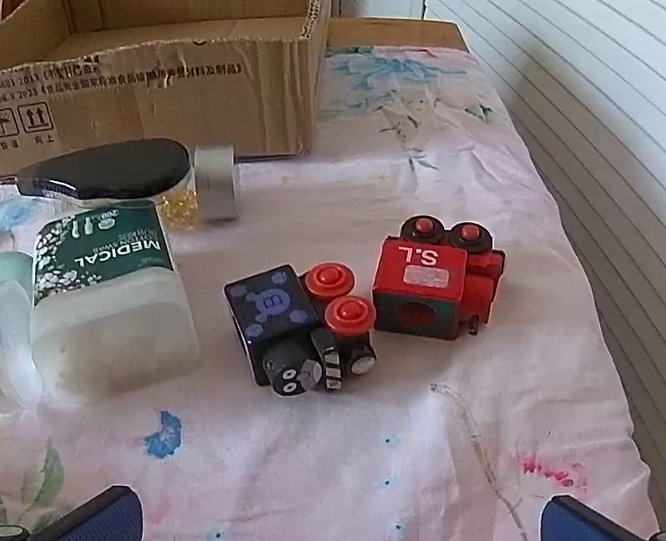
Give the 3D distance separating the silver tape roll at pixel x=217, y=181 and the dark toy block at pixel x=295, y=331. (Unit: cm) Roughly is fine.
10 cm
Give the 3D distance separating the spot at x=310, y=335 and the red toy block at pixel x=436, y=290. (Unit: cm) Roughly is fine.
5 cm
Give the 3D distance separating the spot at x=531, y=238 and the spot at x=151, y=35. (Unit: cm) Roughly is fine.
39 cm
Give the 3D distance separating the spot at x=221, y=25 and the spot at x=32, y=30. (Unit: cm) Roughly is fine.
17 cm
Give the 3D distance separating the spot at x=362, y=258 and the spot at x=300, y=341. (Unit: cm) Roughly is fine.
8 cm
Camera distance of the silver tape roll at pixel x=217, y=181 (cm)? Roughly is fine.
30 cm
